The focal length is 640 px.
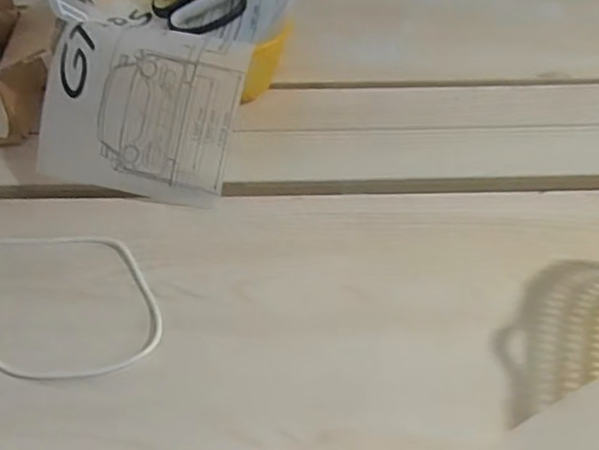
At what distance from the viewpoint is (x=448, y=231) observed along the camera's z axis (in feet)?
1.577

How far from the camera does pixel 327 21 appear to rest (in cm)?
68.6

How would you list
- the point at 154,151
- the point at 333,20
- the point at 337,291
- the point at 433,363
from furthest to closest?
the point at 333,20, the point at 154,151, the point at 337,291, the point at 433,363

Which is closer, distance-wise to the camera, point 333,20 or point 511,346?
point 511,346

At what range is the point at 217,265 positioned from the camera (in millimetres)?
458

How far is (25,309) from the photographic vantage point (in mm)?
429

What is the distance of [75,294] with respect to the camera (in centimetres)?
43.7

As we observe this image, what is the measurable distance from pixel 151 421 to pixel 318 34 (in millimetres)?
441

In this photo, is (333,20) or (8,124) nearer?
(8,124)

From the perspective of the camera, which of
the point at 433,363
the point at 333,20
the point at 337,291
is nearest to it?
the point at 433,363

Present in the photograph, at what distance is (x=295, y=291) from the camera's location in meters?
0.439

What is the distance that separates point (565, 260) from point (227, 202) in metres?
0.254

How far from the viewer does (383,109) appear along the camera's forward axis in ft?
1.947

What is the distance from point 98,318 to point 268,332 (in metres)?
0.110

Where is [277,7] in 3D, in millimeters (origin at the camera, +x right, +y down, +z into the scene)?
(-18, -195, 586)

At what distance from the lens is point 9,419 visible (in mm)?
374

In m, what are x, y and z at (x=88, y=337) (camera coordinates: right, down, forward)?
(-0.133, 0.072, 0.413)

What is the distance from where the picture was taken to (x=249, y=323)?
422 mm

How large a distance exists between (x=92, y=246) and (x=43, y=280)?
0.041 meters

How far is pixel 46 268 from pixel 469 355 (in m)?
0.293

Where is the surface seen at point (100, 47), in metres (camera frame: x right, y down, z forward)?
(-0.151, -0.135, 0.506)

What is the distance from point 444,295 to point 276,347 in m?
0.120

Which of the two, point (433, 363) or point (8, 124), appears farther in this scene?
point (8, 124)
